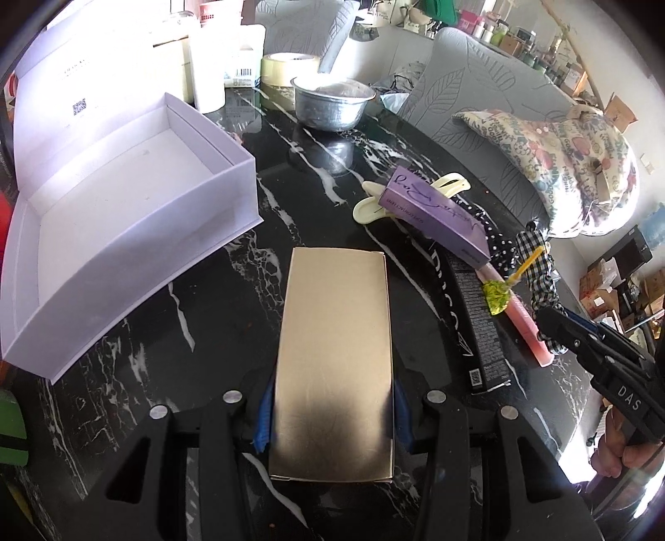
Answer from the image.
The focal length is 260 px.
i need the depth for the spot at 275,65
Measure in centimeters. 29.8cm.
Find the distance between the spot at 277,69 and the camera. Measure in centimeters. 30.2cm.
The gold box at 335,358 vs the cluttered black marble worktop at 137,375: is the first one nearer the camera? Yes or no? Yes.
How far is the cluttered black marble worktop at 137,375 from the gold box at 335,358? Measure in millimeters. 126mm.
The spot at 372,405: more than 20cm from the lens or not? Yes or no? No.
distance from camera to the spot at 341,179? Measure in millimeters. 221mm.
